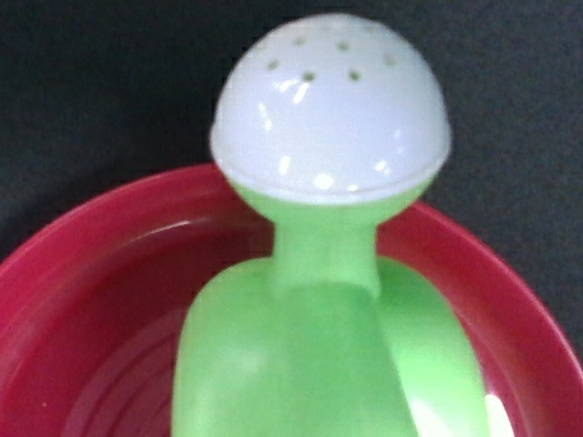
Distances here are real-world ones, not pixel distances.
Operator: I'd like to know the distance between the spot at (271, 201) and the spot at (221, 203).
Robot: Best guess: 9.0 centimeters.
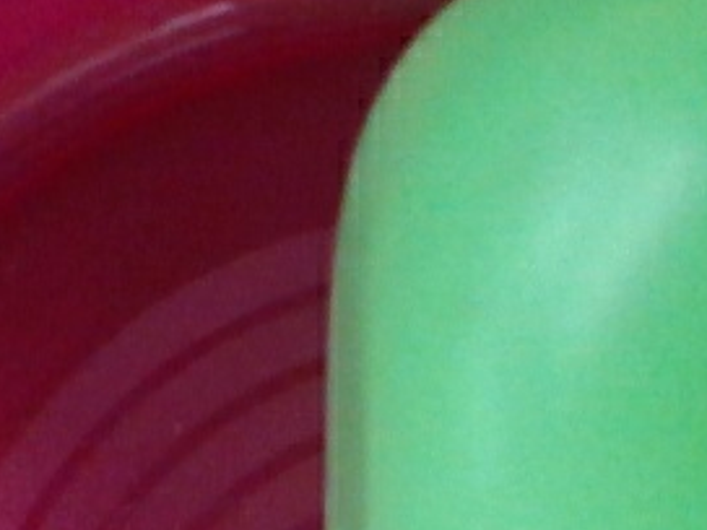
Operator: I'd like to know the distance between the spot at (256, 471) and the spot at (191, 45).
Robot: Best guess: 4.2 centimeters.
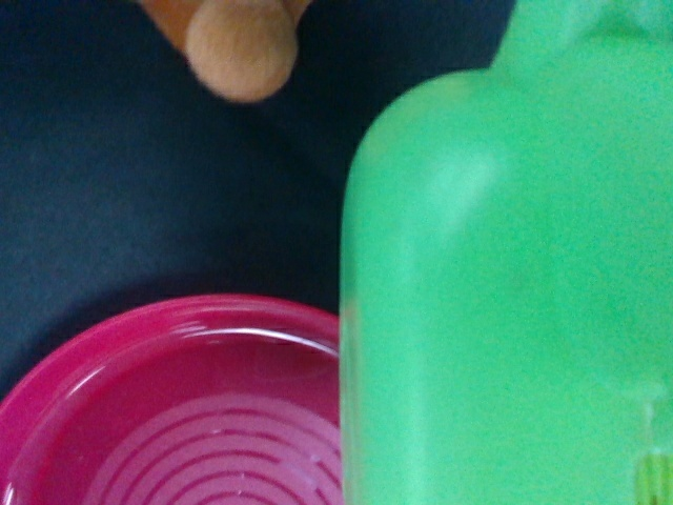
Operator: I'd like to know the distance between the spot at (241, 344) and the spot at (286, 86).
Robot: Best guess: 9.2 centimeters.
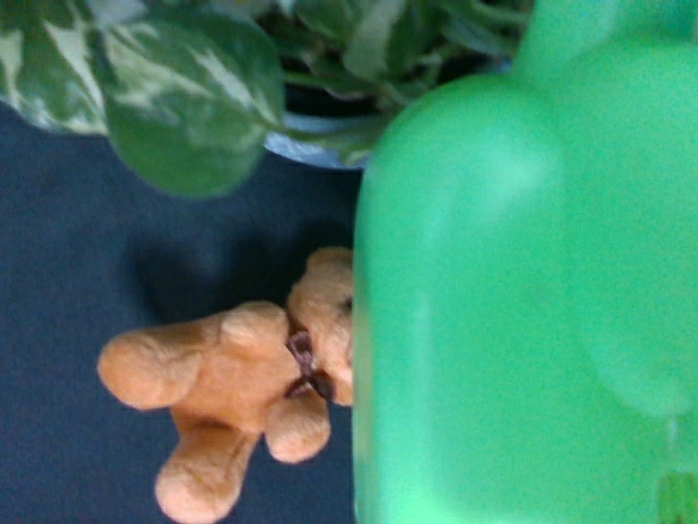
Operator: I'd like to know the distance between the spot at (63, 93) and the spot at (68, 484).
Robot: Best guess: 21.5 centimeters.
